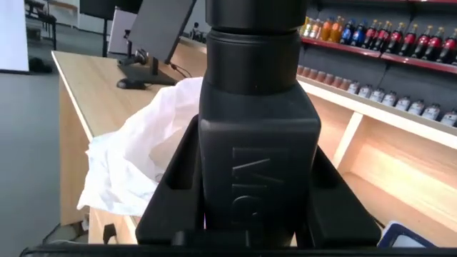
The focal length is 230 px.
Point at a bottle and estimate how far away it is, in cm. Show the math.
Pixel: (410, 38)
Opposite edges: (403, 56), (416, 24)
Apparent span = √((416 − 403)² + (56 − 24)²) = 35 px
True span ≈ 24.3 cm
Depth = focal length × true span / apparent span = 230 × 24.3 / 35 = 159.7 cm
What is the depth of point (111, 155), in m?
0.301
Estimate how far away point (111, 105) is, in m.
0.593
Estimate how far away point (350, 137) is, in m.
0.472
